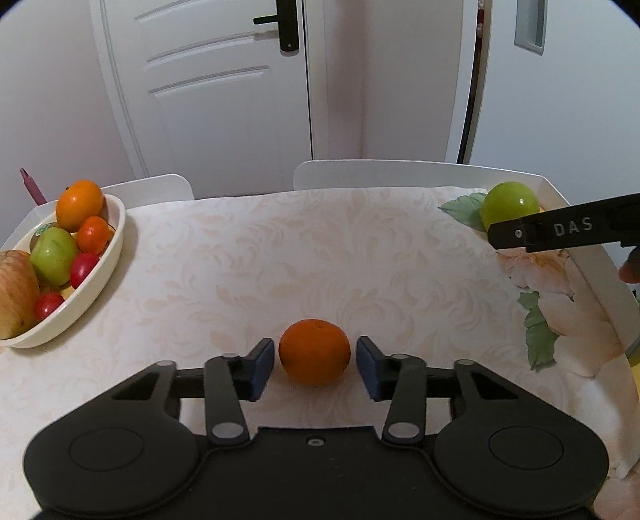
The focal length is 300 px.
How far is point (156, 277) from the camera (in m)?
0.214
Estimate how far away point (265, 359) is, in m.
0.122
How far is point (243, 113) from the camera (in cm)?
97.4
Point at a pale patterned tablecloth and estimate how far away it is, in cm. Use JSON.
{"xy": [320, 256], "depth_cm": 22.2}
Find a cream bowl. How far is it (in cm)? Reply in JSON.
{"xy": [108, 256], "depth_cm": 19.0}
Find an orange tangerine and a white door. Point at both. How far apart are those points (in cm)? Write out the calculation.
Orange tangerine: pixel (314, 352), depth: about 13.2 cm
White door: pixel (224, 92), depth: about 90.5 cm
Difference in the image plane: about 78.2 cm
Depth difference = 90.5 - 13.2 = 77.3 cm
Straight-line distance = sqrt(difference in the image plane^2 + depth difference^2) = sqrt(78.2^2 + 77.3^2) = 110.0 cm
